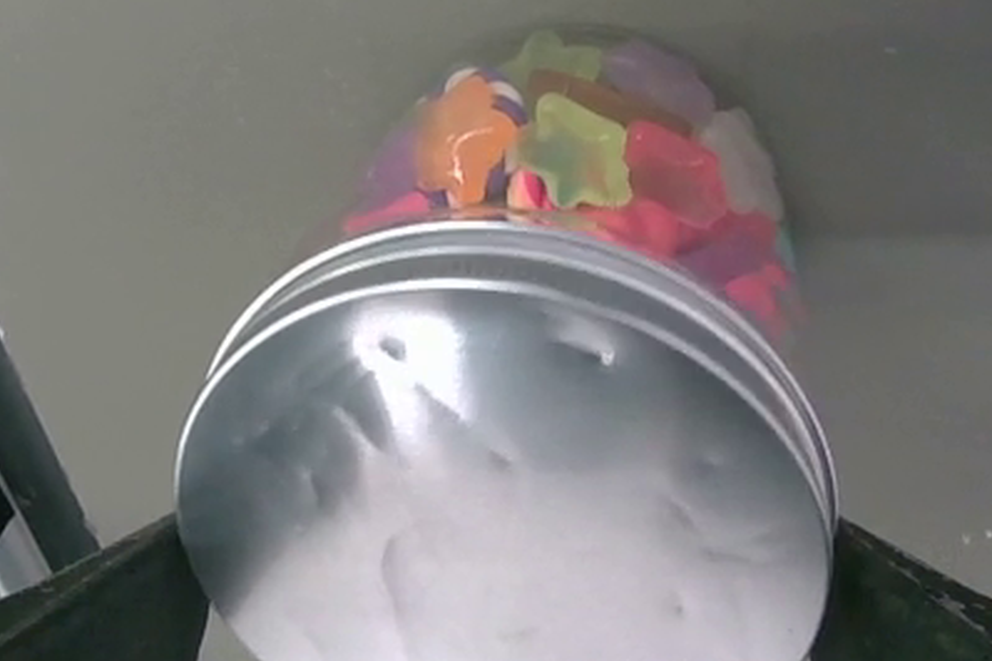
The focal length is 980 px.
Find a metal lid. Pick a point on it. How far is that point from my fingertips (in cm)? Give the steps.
Where the fingertips would meet: pixel (502, 530), depth ≈ 14.9 cm
Metal lid: pixel (508, 490), depth ≈ 11.4 cm
Ahead = object depth - fingertip depth = 11.4 - 14.9 = -3.5 cm
Right of the fingertips ≈ 0.2 cm
Down from the fingertips ≈ -0.9 cm
Straight-line distance = √(ahead² + right² + down²) = √((-3.5)² + 0.2² + (-0.9)²) = 3.6 cm
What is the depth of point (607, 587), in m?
0.121
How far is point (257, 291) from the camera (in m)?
0.225
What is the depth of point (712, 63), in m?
0.181
